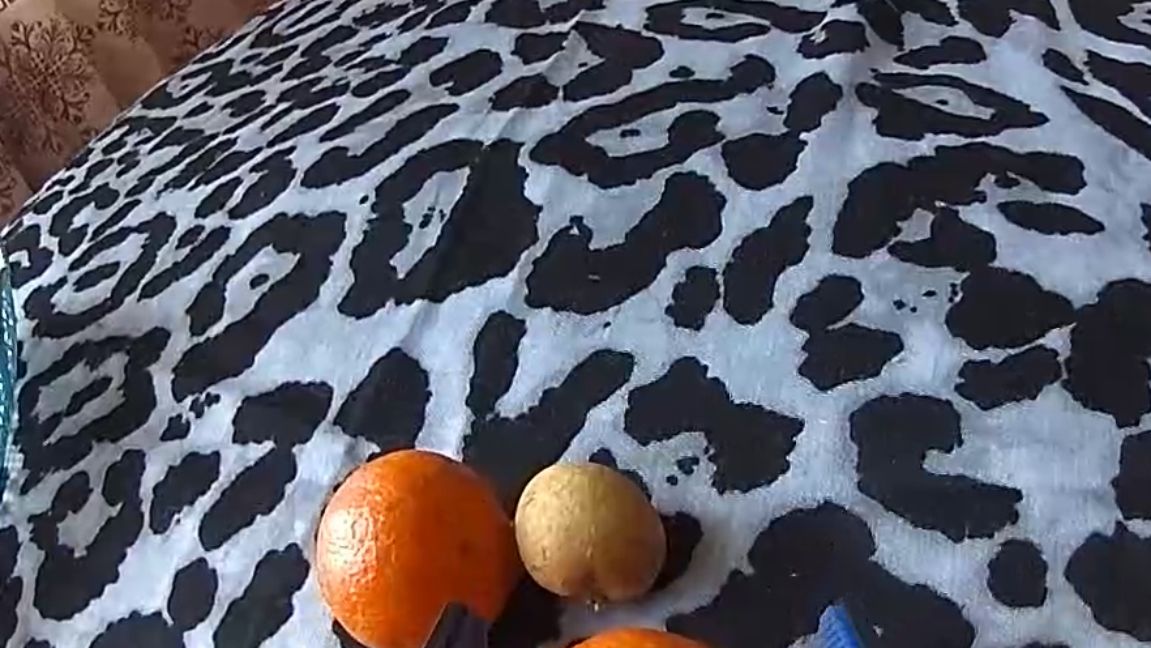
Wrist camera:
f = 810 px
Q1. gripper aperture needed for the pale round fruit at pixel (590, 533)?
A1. 0.027 metres

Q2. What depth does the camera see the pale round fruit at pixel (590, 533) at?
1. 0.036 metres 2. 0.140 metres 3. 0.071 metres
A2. 2.

